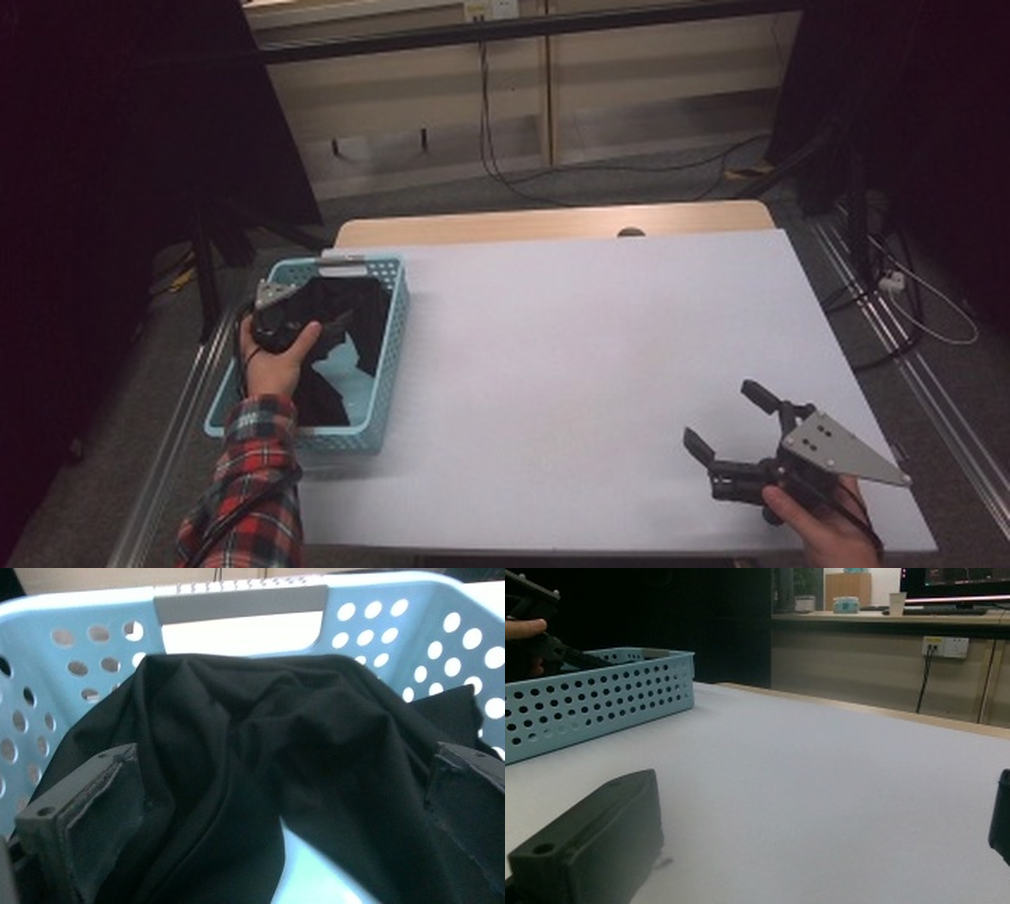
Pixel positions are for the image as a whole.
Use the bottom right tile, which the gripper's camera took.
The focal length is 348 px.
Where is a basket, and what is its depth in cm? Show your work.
Pixel: (577, 694)
Endpoints: (568, 673), (587, 738)
Size in pixels = √((587 − 568)² + (738 − 673)²) = 68 px
Physical size ≈ 8.0 cm
Depth = focal length × physical size / size in pixels = 348 × 8.0 / 68 = 40.9 cm
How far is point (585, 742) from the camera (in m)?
0.426
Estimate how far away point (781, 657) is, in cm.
181.5
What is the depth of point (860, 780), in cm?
32.3
